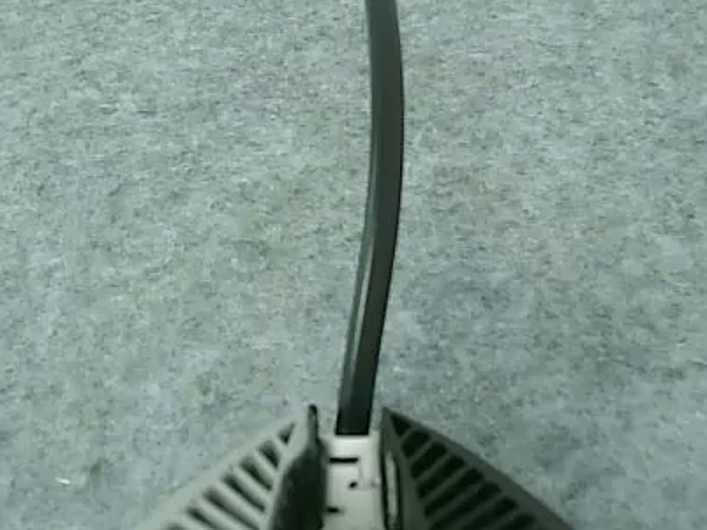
The distance between the lens and point (517,55) is 23.8 cm.
The actual distance between point (517,55) and point (22,134) is close to 14.7 cm.
The distance between the lens and point (473,213) is 20.8 cm.
